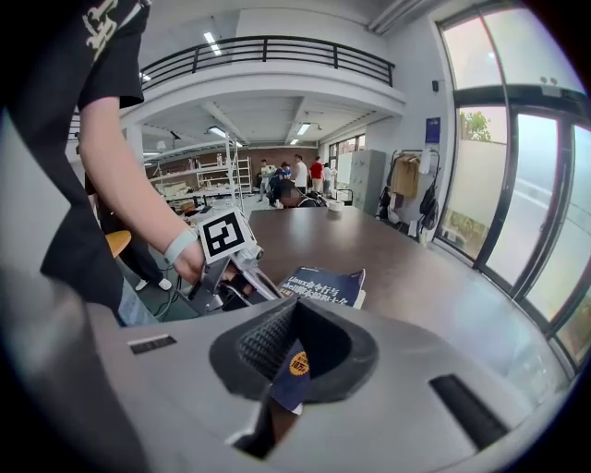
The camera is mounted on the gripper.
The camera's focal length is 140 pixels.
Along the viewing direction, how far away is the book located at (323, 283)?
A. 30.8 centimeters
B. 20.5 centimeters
A.
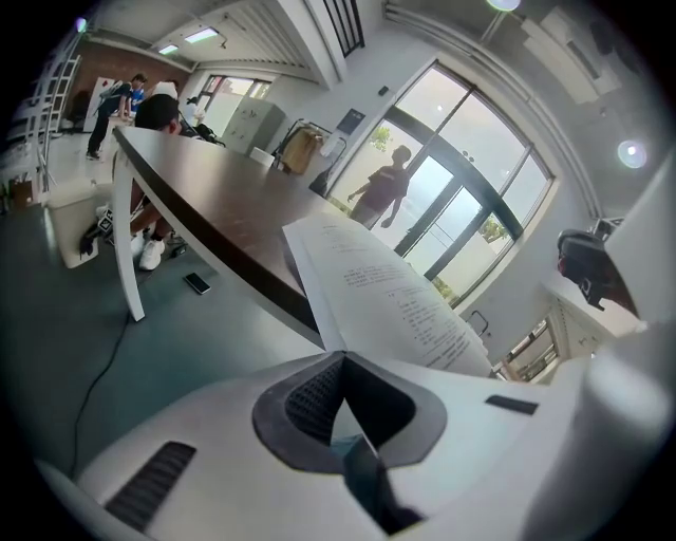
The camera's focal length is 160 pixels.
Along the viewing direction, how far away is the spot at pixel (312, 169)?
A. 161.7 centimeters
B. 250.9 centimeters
B.
